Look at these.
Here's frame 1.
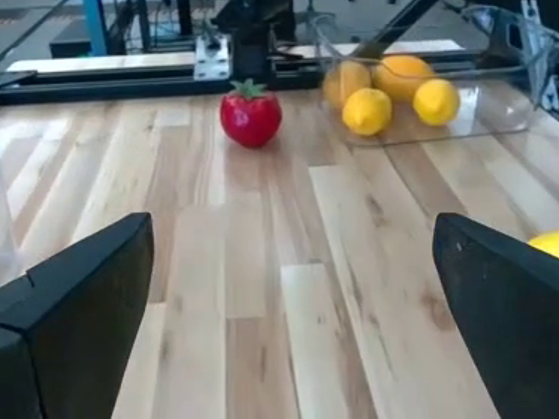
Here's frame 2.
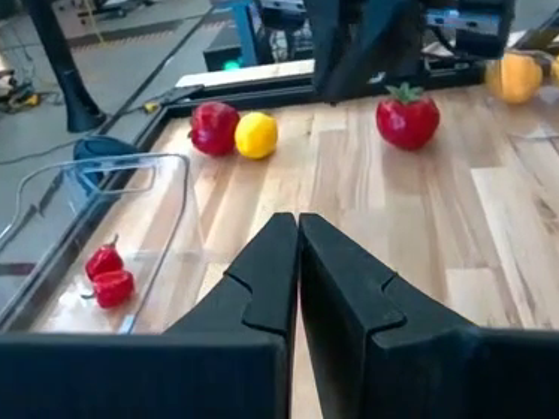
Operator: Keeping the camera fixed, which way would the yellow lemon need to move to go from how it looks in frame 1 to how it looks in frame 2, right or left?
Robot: Left
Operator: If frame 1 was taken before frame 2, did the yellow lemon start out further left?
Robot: No
